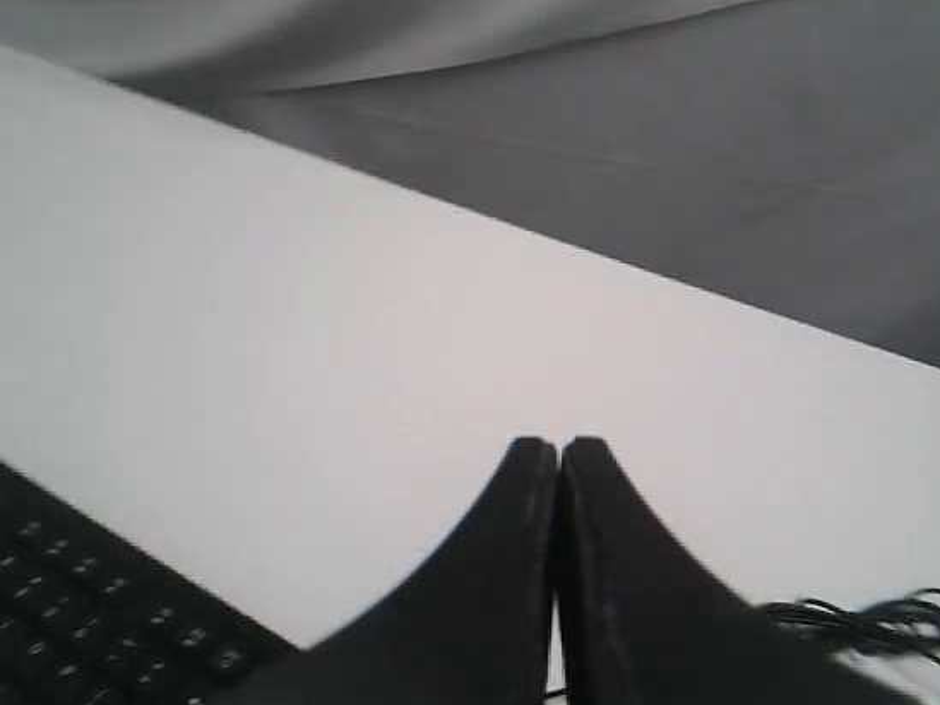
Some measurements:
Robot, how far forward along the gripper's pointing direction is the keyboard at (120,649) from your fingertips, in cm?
18.2
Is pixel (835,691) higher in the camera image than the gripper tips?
no
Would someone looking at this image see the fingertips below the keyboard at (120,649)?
no
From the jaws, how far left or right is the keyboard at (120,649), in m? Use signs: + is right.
-0.176
